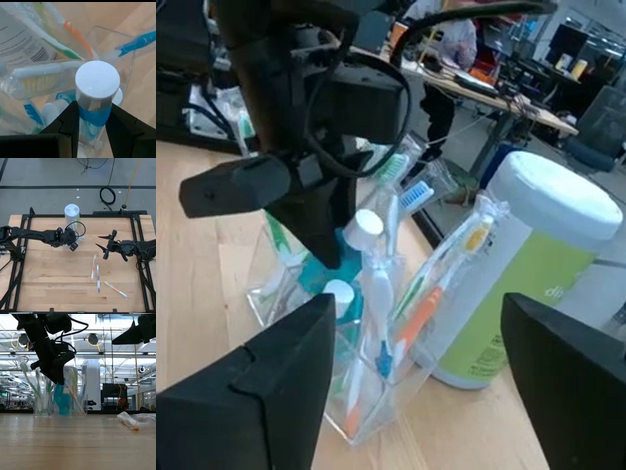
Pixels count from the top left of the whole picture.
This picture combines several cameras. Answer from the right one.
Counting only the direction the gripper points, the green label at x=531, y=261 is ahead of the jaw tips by 0.208 m.
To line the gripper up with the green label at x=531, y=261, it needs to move 0.109 m right.
